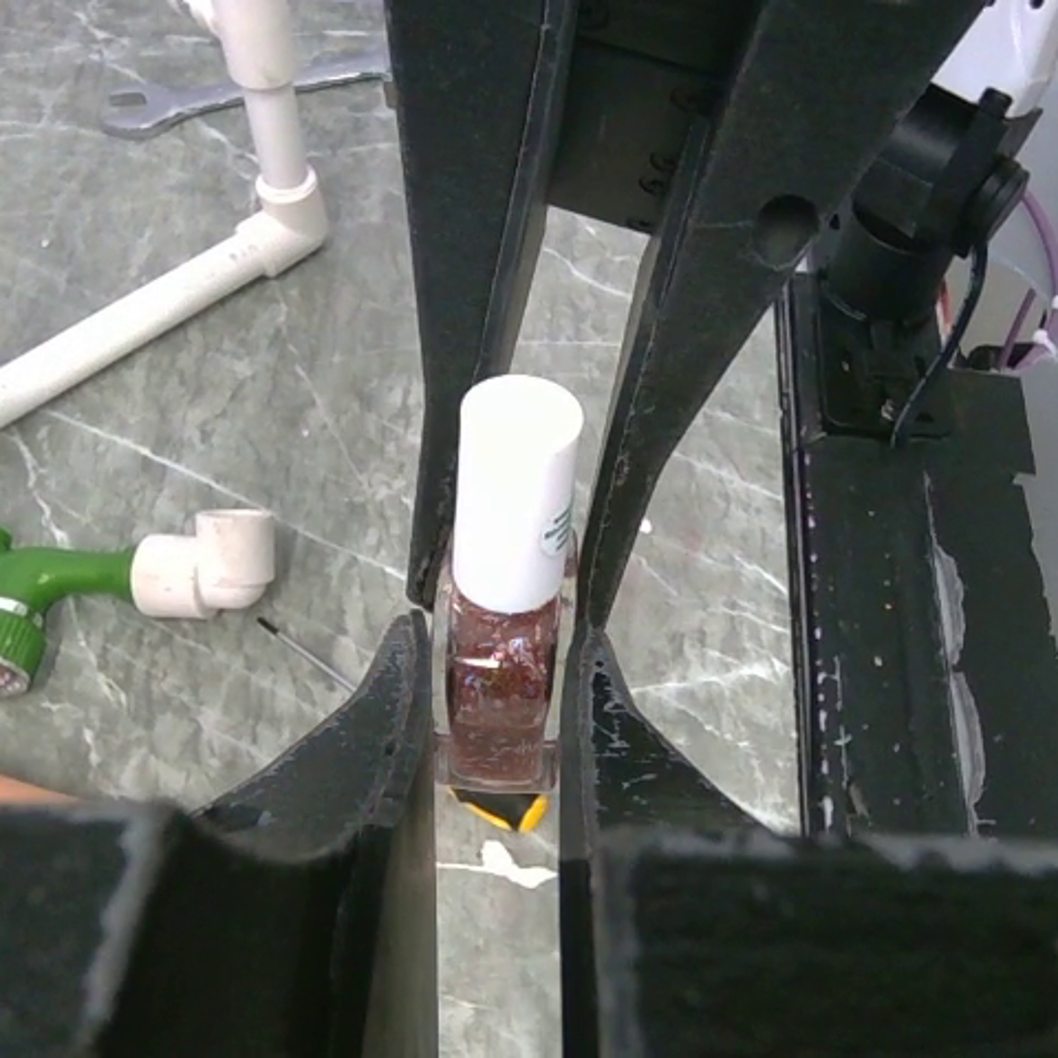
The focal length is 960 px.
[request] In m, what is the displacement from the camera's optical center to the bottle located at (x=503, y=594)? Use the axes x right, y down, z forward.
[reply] [-0.007, 0.008, 0.129]
